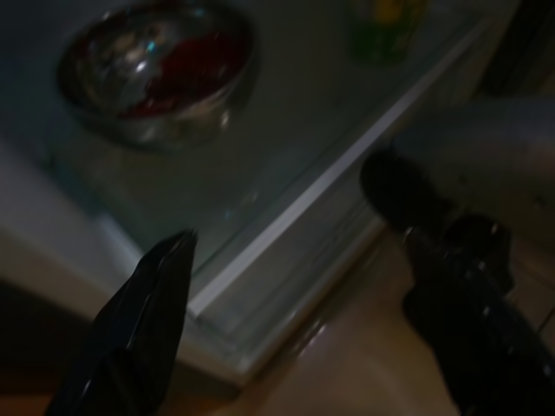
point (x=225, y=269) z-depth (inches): 12.2
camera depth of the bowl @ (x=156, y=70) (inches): 14.9
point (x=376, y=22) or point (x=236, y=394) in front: point (x=376, y=22)
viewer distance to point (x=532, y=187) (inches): 9.0
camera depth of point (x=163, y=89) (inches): 14.7
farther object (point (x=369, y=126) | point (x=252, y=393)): point (x=252, y=393)
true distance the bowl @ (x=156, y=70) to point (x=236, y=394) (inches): 18.7
